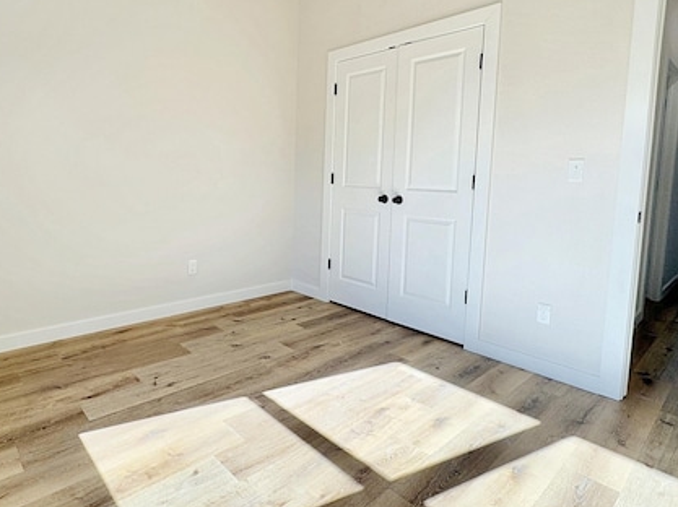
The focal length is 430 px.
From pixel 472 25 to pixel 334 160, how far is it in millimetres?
1437

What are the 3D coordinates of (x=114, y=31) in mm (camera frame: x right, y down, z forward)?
(-1506, -1487, 2562)

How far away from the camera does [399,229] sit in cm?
325

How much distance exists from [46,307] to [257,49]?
2551 millimetres

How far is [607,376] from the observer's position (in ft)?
8.06

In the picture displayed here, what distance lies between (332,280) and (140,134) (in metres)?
1.97

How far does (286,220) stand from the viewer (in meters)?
3.97

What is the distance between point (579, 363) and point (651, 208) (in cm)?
191

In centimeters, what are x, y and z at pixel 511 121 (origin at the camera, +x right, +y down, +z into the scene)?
(99, -79, 259)

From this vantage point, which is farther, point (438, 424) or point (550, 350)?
point (550, 350)

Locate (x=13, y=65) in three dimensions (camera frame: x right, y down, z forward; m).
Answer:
(-1.92, -1.10, 2.20)

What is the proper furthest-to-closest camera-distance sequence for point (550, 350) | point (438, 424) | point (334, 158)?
point (334, 158) > point (550, 350) > point (438, 424)

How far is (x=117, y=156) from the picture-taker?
2734mm

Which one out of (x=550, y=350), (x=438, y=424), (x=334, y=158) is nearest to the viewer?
(x=438, y=424)

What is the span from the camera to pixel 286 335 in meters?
3.01

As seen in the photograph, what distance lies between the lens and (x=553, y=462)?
189cm

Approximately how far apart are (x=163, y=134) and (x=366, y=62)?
5.39 ft

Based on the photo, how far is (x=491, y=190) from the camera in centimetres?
271

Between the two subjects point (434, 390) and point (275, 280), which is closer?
point (434, 390)

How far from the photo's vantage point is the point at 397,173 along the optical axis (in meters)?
3.17

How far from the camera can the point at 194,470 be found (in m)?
1.65

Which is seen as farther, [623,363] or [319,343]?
[319,343]

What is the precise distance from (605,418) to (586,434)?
0.74 feet
